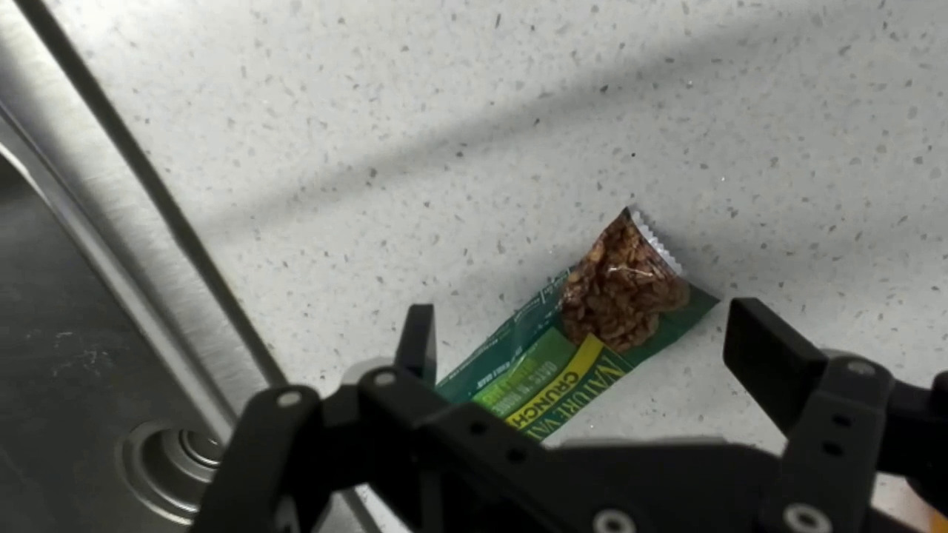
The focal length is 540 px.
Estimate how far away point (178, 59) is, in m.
0.176
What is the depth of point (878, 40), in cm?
15.9
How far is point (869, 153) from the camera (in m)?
0.173
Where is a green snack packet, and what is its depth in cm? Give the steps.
Pixel: (620, 306)
Edge pixels: (534, 296), (614, 382)
Size in the image = sqrt((614 - 534)^2 + (382 - 296)^2) = 117 px
Actual size: about 4.1 cm
Depth = focal length * actual size / size in the image = 540 * 4.1 / 117 = 18.9 cm
